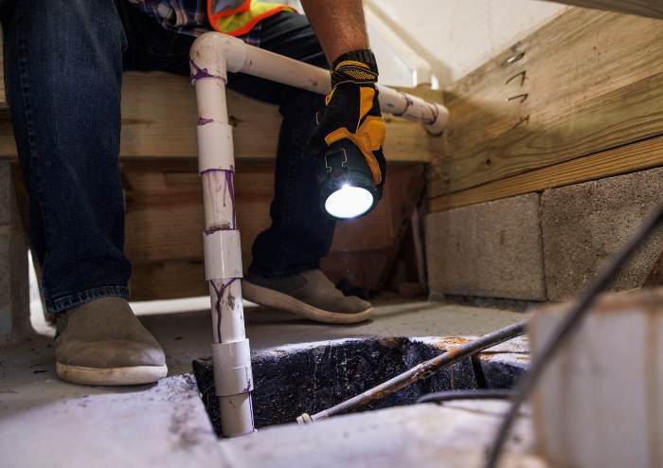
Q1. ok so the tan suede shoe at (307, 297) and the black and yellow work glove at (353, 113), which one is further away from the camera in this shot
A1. It would be the tan suede shoe.

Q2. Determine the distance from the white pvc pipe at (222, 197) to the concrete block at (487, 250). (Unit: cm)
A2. ~70.5 cm

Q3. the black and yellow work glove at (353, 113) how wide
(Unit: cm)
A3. I'd estimate 10.4 cm.

